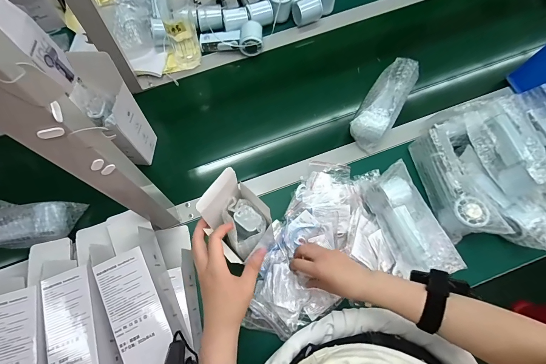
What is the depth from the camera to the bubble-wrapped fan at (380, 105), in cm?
60.7
